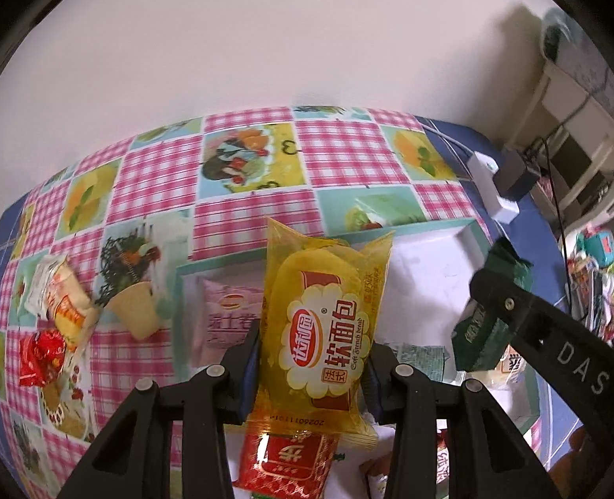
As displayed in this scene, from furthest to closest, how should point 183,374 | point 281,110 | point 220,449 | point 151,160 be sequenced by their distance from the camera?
point 281,110 → point 151,160 → point 183,374 → point 220,449

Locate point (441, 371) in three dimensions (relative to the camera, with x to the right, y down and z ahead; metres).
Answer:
(0.093, 0.083, 0.133)

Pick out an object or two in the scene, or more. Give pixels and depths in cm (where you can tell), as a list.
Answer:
- red packet (288, 461): 9.8 cm
- pink packet (221, 319): 14.0 cm
- yellow soft-bread packet (323, 328): 8.1 cm
- red wrapper (40, 359)
- white tray (433, 261): 21.1 cm

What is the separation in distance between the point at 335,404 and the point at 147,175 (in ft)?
1.001

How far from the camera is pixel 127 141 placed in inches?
10.73

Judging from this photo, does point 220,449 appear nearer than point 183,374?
Yes

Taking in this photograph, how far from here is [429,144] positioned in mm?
320

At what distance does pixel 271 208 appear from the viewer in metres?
0.230

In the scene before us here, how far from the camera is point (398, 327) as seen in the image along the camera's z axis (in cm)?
17.7

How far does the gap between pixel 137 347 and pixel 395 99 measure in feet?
1.566

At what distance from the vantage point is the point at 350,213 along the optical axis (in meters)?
0.234

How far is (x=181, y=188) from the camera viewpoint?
0.768 ft

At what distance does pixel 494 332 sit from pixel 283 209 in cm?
20.0

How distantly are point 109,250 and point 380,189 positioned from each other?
30.4 cm

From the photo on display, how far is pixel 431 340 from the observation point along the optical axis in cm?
17.2

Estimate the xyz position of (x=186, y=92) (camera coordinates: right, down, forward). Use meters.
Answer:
(-0.168, -0.226, 0.259)

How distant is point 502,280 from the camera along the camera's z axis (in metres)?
0.090

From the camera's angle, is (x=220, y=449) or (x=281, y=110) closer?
(x=220, y=449)
